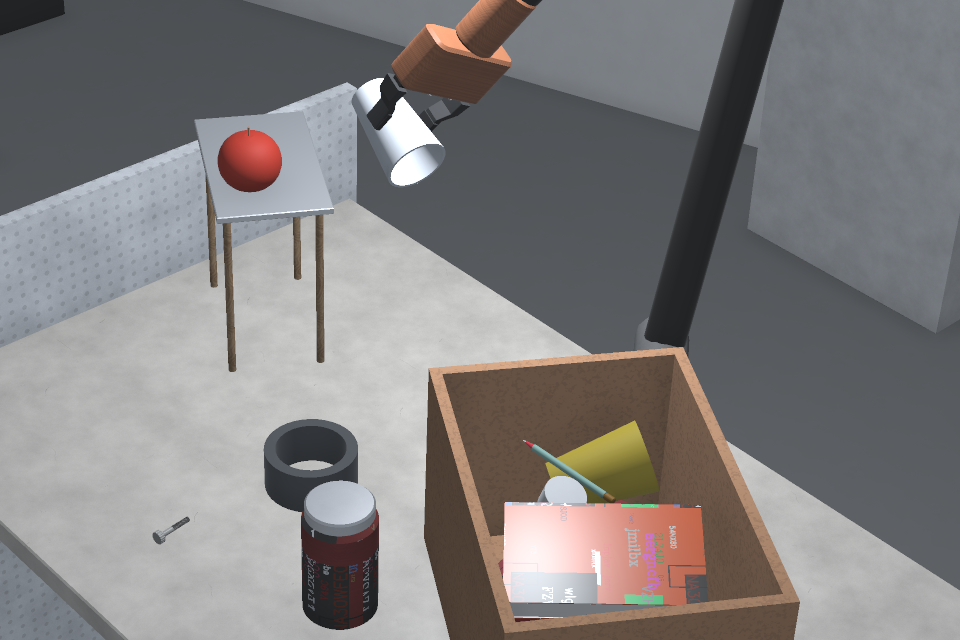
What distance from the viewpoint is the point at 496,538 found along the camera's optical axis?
7.170ft

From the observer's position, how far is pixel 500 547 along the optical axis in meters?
2.174

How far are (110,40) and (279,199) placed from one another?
8.612 ft

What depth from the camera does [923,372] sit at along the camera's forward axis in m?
3.851

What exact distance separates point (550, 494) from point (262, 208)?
50.6cm

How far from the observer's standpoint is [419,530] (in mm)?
2196

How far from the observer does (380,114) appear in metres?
2.116

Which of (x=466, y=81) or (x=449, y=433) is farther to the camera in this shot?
(x=466, y=81)

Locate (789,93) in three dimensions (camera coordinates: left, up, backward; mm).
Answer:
(-593, 434, -4003)

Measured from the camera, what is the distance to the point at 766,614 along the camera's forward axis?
1803 mm

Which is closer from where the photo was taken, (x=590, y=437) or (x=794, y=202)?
(x=590, y=437)

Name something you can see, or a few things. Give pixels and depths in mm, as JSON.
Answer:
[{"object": "book", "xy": [601, 557], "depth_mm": 1937}]

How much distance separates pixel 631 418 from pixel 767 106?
2.036 m

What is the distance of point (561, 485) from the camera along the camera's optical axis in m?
2.020

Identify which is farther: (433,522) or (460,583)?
(433,522)

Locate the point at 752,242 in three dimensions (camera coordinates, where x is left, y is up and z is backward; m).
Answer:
(-0.547, 0.156, -4.195)

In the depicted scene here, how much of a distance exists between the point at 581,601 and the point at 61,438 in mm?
696

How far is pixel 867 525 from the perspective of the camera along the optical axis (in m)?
3.487
